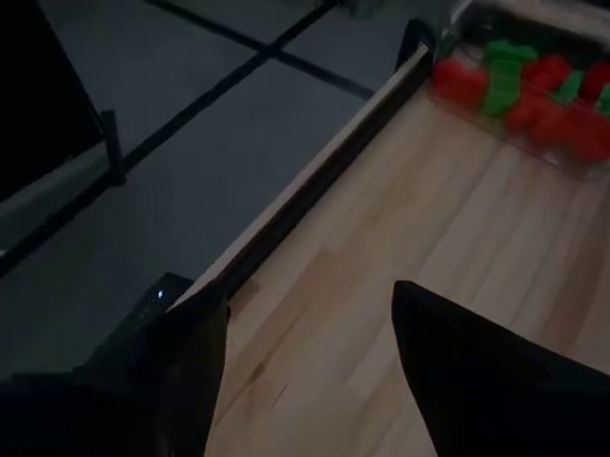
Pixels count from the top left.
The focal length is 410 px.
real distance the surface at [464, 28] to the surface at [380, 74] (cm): 134.8
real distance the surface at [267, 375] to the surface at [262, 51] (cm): 193.6
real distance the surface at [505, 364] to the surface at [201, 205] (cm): 148.5
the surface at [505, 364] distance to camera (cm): 6.6
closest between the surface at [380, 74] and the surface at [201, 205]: surface at [201, 205]
